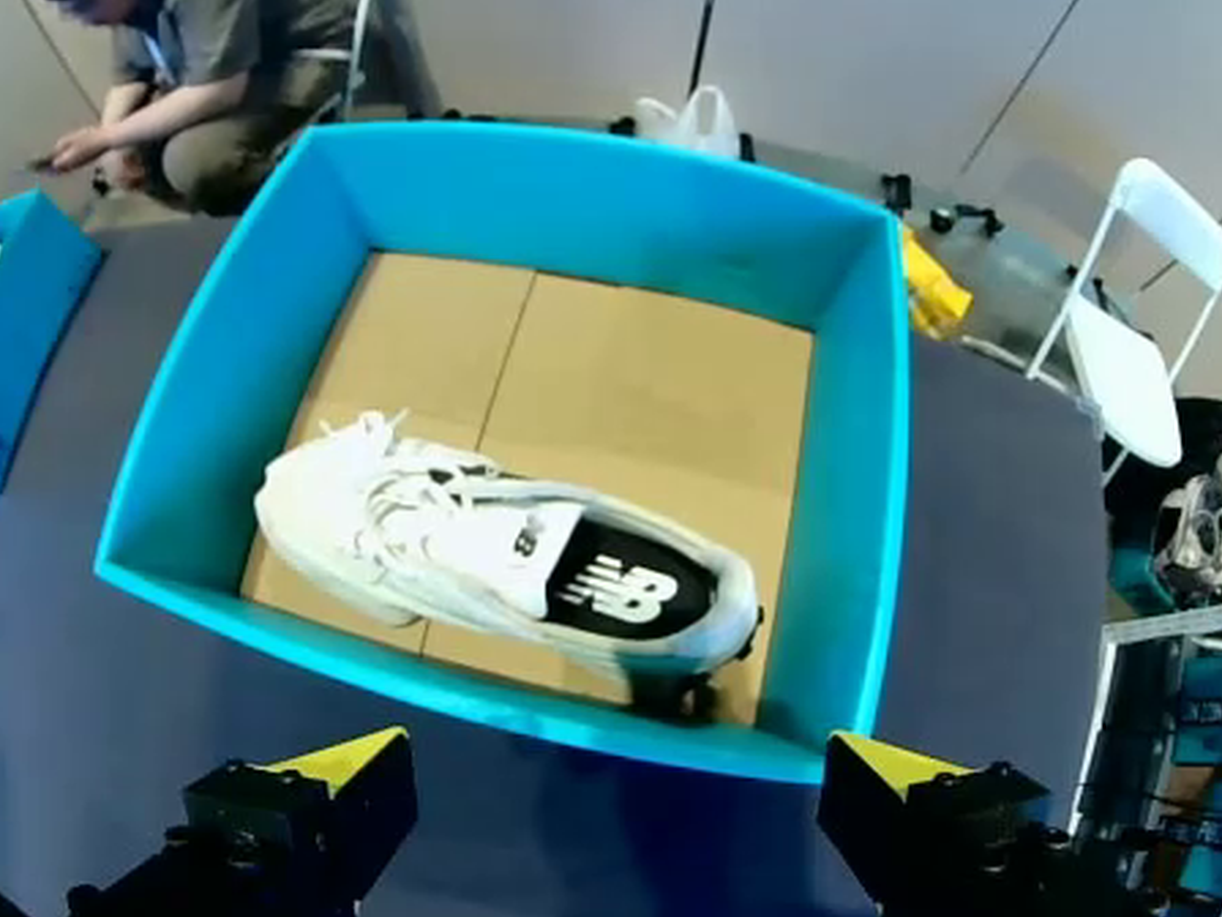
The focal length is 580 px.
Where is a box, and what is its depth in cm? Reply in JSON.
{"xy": [765, 244], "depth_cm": 31.9}
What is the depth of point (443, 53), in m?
1.05
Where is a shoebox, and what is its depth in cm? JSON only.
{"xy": [680, 271], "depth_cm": 36.7}
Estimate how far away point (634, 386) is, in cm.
37.9
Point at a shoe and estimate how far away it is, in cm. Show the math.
Pixel: (407, 528)
Edges: (482, 627), (535, 482)
Apparent span = sqrt((535 - 482)^2 + (627 - 482)^2) = 154 px
Real span ≈ 6.9 cm
Distance = focal length * real span / apparent span = 580 * 6.9 / 154 = 26.0 cm
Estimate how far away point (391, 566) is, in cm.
25.6
